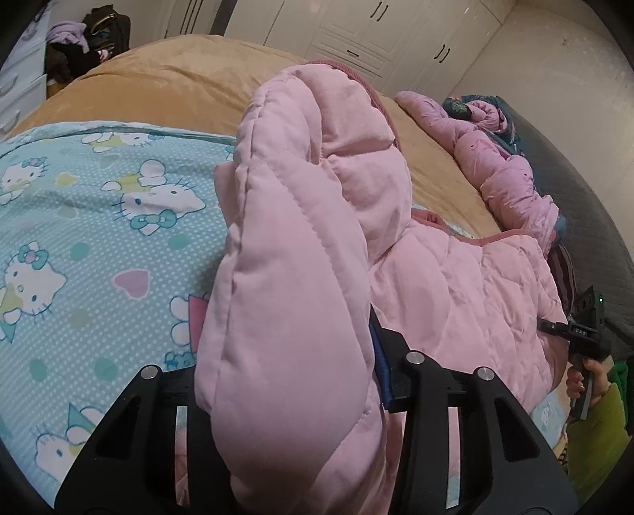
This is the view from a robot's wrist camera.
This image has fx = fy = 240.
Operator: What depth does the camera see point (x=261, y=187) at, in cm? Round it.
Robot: about 8 cm
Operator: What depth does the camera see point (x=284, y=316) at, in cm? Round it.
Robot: about 6 cm
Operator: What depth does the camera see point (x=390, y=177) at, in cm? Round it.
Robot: about 14 cm
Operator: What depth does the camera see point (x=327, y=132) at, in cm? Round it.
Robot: about 13 cm
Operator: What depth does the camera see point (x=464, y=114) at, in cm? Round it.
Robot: about 102 cm
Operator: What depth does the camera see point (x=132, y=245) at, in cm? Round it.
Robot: about 18 cm
